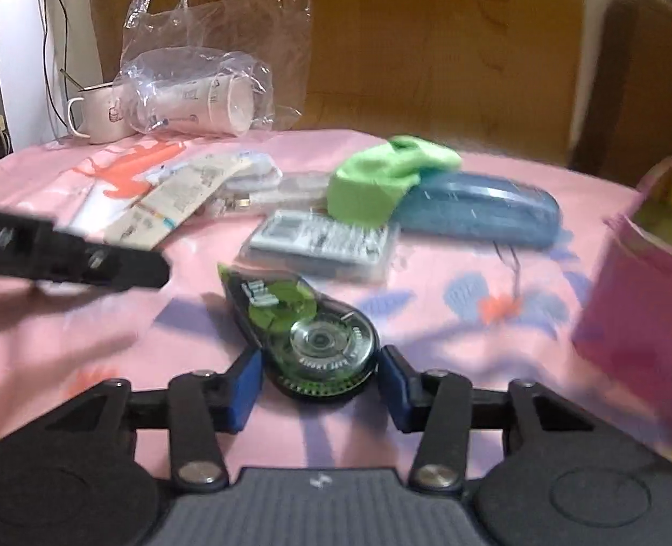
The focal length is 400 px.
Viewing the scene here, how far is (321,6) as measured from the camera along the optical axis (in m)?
0.419

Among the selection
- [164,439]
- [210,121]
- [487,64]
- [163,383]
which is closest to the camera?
[164,439]

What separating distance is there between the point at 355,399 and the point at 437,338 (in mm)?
60

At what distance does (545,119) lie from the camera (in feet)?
1.364

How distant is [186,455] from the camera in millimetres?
60

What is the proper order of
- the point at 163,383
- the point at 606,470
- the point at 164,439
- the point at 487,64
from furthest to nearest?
the point at 487,64 → the point at 163,383 → the point at 164,439 → the point at 606,470

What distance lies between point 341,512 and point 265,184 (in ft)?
0.898

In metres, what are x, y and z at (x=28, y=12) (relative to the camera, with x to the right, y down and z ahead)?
(-0.586, -0.499, 0.465)

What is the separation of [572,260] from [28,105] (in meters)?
0.882

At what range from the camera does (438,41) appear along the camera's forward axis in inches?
15.96

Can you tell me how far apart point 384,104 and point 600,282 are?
1.278ft

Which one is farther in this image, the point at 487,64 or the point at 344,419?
the point at 487,64

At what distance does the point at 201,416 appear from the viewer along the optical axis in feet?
0.242

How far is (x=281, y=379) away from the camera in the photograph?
13.6 cm

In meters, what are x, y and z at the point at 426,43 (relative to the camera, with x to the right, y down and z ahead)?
(0.111, -0.272, 0.412)

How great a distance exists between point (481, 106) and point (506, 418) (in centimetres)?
44.7

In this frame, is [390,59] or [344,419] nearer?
[344,419]

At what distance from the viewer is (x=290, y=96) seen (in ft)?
1.627

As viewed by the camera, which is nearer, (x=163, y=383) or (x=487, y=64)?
(x=163, y=383)

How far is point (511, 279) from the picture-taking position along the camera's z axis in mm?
224

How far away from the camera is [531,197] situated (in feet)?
0.819

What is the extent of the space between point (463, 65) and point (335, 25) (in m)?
0.166

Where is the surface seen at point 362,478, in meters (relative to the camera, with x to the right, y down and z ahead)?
(0.004, 0.032, 0.057)
